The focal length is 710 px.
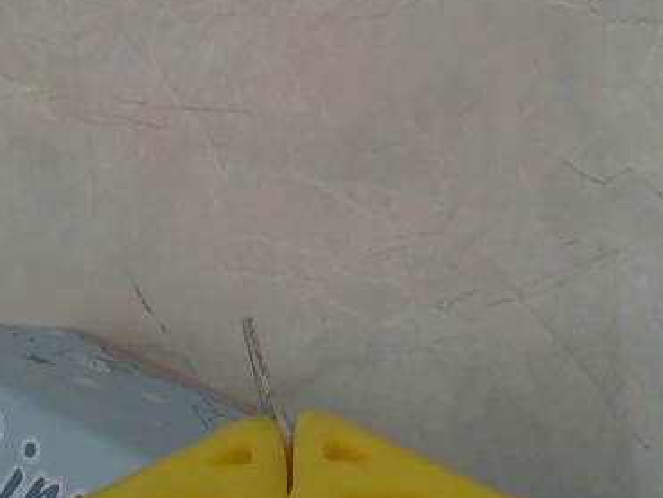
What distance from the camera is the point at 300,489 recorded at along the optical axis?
0.242 ft

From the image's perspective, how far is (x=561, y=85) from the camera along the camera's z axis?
0.572 feet

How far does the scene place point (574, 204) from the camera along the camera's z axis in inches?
6.67

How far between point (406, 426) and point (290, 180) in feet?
0.23

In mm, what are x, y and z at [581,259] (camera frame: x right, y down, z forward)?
(57, 2, 167)

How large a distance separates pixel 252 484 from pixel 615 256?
0.386 feet

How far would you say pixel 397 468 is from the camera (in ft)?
0.26

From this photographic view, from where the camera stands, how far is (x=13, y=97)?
0.23 metres

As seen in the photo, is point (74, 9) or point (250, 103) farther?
point (74, 9)

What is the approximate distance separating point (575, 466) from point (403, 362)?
4.3 cm

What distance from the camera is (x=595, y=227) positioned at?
0.548ft

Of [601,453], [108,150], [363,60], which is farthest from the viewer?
[108,150]

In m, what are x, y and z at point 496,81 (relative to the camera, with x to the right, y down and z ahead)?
(0.042, -0.043, 0.180)

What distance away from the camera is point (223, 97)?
8.05 inches

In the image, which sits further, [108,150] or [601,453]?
[108,150]

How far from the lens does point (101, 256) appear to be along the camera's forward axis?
20.9 centimetres

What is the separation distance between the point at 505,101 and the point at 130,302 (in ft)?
0.39

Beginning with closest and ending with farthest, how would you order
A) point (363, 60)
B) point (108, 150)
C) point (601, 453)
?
1. point (601, 453)
2. point (363, 60)
3. point (108, 150)

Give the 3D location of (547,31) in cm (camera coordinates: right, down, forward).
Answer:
(5.4, -5.5, 17.7)

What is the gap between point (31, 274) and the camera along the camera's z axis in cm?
21.7

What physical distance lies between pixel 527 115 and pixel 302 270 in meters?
0.07

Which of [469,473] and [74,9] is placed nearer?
[469,473]
